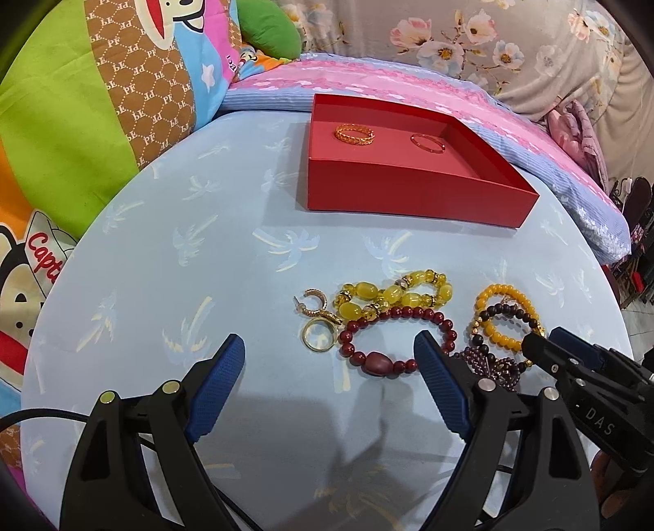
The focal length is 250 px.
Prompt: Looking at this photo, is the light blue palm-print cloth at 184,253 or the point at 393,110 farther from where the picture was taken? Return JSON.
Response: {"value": "point at 393,110"}

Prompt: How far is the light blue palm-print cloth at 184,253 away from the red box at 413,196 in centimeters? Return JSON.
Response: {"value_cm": 19.1}

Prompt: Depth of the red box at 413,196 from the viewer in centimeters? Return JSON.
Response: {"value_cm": 19.7}

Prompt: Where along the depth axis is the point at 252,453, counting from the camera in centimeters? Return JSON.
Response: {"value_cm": 9.7}

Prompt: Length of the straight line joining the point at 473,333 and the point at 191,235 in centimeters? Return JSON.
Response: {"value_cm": 22.4}

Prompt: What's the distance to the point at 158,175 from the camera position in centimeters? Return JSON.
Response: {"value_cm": 23.3}

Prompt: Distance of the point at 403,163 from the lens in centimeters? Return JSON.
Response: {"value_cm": 28.5}

